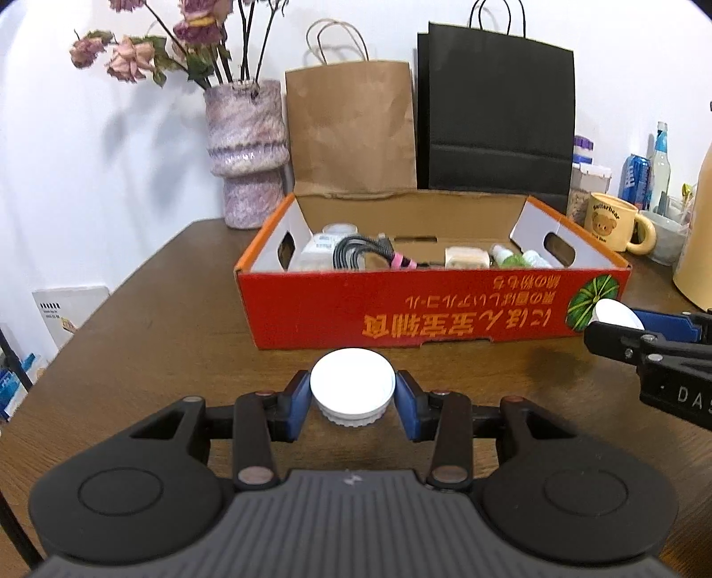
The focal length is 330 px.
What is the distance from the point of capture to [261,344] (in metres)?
0.257

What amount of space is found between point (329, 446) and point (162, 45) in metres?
0.600

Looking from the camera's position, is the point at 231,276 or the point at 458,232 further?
the point at 458,232

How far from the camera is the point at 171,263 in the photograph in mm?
425

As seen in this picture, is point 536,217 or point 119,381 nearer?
point 119,381

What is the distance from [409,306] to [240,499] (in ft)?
0.642

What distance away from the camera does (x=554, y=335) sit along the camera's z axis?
253 mm

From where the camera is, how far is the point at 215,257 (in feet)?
1.425

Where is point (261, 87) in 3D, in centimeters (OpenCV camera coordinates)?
(-13.7, -31.1, 40.9)

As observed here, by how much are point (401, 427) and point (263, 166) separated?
1.387ft

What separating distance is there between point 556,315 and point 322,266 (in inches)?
8.26

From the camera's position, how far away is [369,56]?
46.9 centimetres

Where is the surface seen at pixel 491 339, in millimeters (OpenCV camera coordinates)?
(112, 34, 254)

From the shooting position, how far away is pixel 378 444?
18.3 cm

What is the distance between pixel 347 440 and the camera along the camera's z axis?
187mm

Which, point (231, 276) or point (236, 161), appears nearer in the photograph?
point (231, 276)

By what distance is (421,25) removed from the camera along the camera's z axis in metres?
0.431

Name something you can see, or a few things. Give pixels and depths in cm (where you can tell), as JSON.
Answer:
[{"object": "white round lid", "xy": [352, 384], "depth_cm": 14.5}, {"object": "black paper bag", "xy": [496, 111], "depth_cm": 41.4}, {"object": "red cardboard box", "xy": [422, 307], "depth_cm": 23.5}, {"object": "brown paper bag", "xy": [351, 129], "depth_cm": 48.1}, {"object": "coiled black cable", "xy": [356, 253]}]
